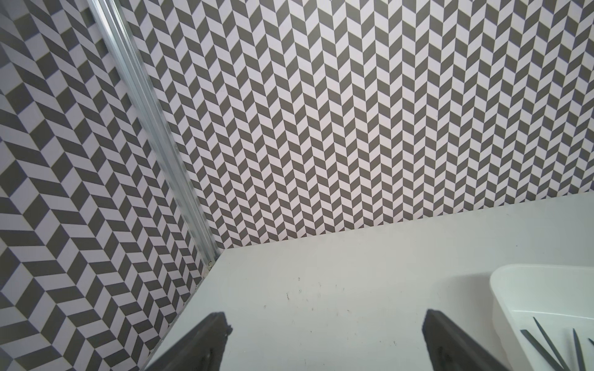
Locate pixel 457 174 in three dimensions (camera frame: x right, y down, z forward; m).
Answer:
(0.334, -0.054, 0.488)

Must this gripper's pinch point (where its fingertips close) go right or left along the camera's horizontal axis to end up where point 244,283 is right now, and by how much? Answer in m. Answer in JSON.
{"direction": "left", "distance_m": 0.140}

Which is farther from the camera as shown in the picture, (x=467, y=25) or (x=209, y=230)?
(x=209, y=230)

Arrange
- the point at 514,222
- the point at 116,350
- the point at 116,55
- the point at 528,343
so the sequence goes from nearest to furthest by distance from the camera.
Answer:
the point at 528,343, the point at 116,350, the point at 116,55, the point at 514,222

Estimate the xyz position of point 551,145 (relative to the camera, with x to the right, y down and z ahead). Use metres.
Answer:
(0.525, -0.115, 0.460)

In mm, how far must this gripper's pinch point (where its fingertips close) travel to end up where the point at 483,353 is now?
61

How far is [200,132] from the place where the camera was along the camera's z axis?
448 mm

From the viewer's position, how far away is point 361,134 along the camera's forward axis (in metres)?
0.457

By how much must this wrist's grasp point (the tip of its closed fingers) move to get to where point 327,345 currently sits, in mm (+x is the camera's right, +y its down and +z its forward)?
(16, 136, 188)

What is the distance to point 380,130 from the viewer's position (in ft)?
1.488

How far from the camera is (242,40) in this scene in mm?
389

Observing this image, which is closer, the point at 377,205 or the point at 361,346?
the point at 361,346

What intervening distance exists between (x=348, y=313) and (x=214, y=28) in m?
0.517

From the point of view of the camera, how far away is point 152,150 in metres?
0.437

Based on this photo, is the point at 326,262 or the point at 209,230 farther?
the point at 209,230

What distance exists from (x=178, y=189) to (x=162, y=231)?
3.67 inches

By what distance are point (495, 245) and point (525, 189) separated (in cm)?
22.0

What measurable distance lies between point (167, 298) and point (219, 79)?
1.415 feet

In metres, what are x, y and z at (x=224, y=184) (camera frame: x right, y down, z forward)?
(-0.214, -0.031, 0.492)

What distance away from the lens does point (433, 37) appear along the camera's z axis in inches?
15.26

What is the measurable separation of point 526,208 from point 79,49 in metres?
0.896

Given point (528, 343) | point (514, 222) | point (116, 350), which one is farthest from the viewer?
point (514, 222)

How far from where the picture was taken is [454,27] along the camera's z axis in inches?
15.02

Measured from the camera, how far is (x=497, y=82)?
41.7cm

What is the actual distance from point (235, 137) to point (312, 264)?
12.09 inches

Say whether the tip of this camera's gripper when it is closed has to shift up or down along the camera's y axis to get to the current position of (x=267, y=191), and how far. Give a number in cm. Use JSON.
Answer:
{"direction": "up", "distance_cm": 6.5}

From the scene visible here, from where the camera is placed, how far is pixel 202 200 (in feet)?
1.658
